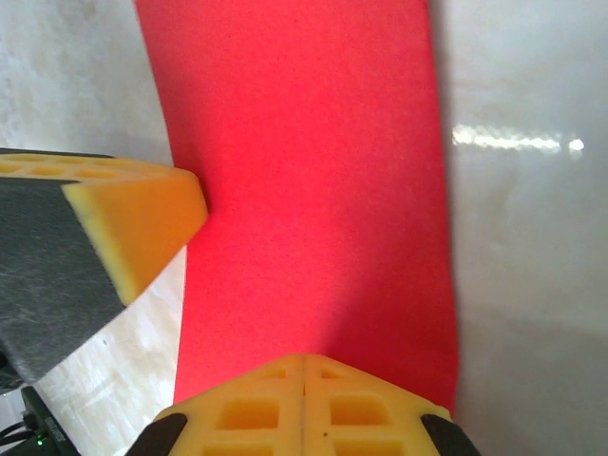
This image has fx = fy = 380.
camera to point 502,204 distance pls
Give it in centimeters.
6.6
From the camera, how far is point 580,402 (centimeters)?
6.5
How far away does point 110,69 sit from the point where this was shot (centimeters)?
14.3
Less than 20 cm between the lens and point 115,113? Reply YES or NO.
YES
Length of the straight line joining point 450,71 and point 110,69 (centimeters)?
13.1
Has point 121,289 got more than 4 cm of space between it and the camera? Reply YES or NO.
YES
